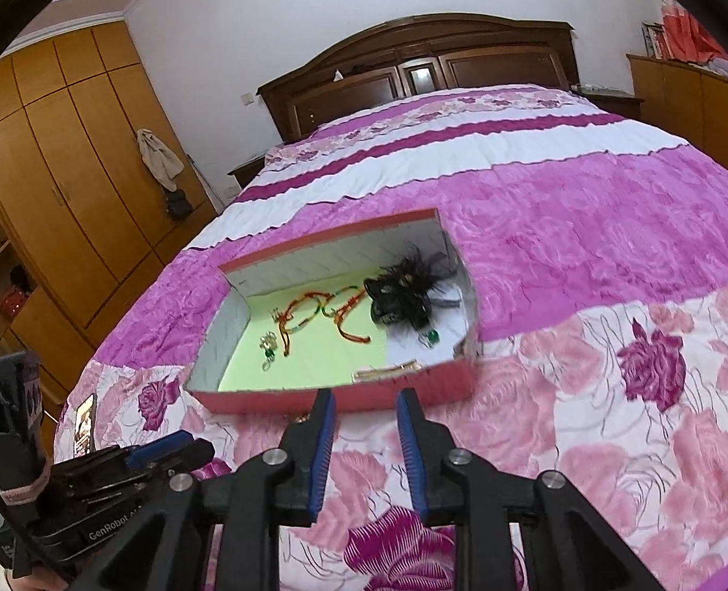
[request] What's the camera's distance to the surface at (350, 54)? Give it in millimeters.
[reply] 1523 millimeters.
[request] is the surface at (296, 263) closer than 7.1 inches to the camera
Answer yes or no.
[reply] No.
